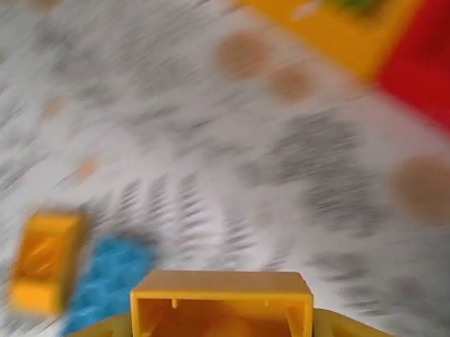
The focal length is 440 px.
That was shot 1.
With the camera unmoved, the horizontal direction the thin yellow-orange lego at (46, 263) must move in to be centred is right.
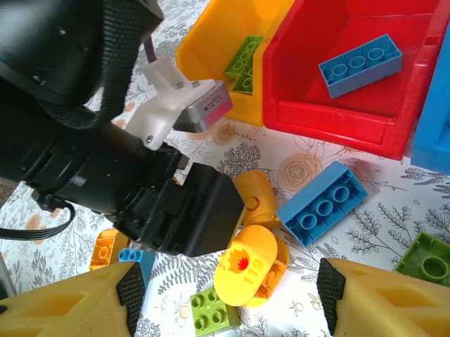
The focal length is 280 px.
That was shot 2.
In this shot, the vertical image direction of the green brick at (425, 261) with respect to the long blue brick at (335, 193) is down.
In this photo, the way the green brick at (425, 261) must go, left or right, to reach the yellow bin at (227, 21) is left.
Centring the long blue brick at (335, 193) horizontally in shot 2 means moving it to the left.
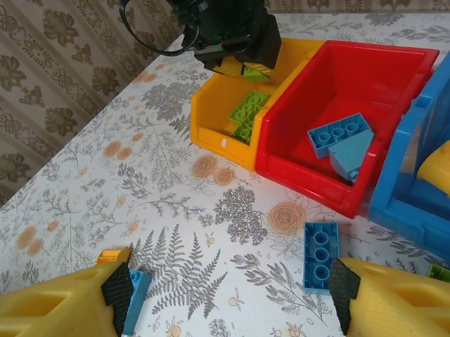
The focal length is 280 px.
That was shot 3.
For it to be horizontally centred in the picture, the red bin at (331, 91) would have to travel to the left.
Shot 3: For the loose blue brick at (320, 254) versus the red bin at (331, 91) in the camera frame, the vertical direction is down.
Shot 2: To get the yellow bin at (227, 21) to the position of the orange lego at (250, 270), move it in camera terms 1.7 cm right, 25.7 cm down and 13.3 cm back.
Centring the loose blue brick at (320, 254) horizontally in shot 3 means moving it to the left.
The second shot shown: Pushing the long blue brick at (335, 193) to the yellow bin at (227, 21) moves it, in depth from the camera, farther
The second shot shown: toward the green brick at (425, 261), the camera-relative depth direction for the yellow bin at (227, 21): closer
